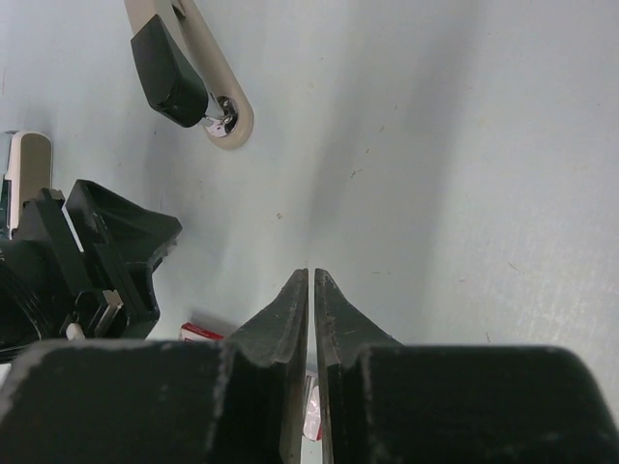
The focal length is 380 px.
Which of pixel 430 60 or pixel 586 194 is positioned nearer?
pixel 586 194

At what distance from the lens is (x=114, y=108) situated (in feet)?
1.025

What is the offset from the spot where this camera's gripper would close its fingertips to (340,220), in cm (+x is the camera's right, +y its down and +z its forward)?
(1.8, -2.5, 8.6)

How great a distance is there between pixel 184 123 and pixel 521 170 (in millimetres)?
190

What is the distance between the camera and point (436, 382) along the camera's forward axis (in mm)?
32

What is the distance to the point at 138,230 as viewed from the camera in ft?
0.711

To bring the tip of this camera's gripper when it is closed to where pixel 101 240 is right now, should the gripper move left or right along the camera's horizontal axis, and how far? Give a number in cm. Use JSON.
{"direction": "left", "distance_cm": 10.3}

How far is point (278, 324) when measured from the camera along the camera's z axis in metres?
0.090

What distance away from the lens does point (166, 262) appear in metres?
0.294

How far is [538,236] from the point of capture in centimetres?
19.2

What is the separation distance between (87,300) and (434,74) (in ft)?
0.681

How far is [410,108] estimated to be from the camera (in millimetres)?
217

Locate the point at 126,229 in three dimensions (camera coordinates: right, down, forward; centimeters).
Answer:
(-10.5, -0.3, 21.0)

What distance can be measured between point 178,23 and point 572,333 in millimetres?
294

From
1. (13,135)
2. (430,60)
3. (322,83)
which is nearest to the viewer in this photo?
(430,60)

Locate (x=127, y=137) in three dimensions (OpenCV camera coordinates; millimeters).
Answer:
(-153, -80, 308)

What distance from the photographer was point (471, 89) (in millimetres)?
203

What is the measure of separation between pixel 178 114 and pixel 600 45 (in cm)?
21.9

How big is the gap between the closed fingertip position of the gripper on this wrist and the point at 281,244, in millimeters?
106

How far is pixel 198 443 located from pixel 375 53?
23.6cm

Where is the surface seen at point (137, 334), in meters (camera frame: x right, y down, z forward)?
(-0.080, 0.046, 0.171)

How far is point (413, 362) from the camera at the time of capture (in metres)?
0.033

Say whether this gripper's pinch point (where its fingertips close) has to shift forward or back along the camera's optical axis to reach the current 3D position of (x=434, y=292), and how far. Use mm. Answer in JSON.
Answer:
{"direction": "forward", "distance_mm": 65}

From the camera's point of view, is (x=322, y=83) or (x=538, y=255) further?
(x=322, y=83)

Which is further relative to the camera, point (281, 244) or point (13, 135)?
point (13, 135)

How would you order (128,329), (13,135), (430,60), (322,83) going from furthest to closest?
(13,135) → (322,83) → (430,60) → (128,329)

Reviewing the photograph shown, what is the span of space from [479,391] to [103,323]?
16.7 centimetres
